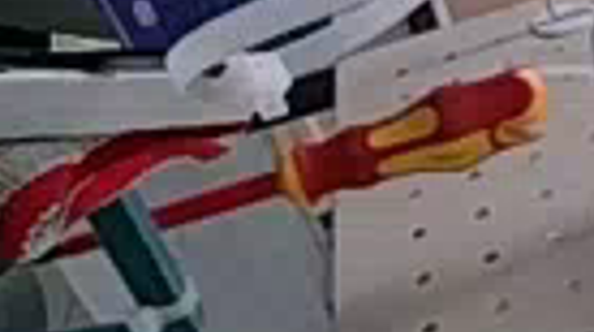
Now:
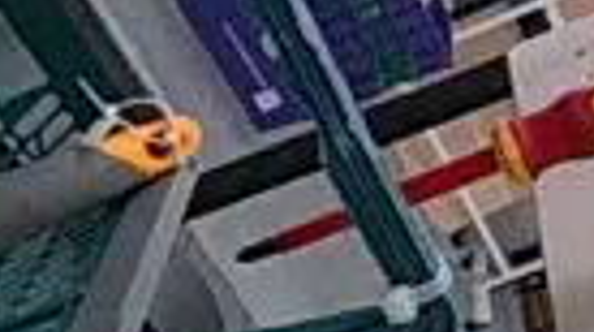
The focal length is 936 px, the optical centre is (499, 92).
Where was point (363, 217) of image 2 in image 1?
[113, 247]
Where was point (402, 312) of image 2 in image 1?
[146, 331]
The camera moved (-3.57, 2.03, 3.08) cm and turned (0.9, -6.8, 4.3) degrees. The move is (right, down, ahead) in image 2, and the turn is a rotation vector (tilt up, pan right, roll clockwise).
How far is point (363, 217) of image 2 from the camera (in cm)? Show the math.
Same point in image 1: (113, 247)
Lens distortion: small
Without the rotation = (113, 247) rotated by (-0.9, 6.8, -4.3) degrees = (249, 279)
Disparity in x = 249 - 363 = -114 px
Pixels from centre = 249 - 499 = -250 px
Depth = (focal length × move right - pixels from centre × move ahead) / disparity = (936 × (-3.57) - (-250) × 3.08) / (-114) = (-3341.52 - (-770)) / (-114) = -2571.52 / (-114) = 22.6 cm
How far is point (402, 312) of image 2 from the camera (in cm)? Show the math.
Same point in image 1: (146, 331)
Lens distortion: small
Without the rotation = (146, 331) rotated by (-0.9, 6.8, -4.3) degrees = (285, 359)
Disparity in x = 285 - 402 = -117 px
Pixels from centre = 285 - 499 = -214 px
Depth = (focal length × move right - pixels from centre × move ahead) / disparity = (936 × (-3.57) - (-214) × 3.08) / (-117) = (-3341.52 - (-659.12)) / (-117) = -2682.4 / (-117) = 22.9 cm
